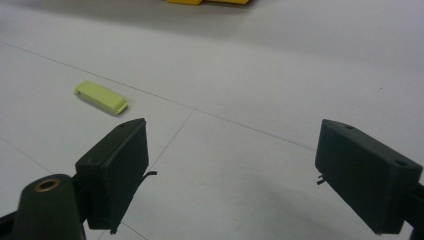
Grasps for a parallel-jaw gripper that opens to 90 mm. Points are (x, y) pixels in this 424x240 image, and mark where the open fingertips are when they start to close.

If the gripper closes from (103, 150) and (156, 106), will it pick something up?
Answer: No

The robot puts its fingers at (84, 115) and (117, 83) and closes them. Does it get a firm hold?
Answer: Yes

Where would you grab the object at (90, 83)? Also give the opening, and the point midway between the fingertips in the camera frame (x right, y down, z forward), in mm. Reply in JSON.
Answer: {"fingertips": [[84, 113], [116, 85]], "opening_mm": 38, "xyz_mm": [-99, -19, 193]}

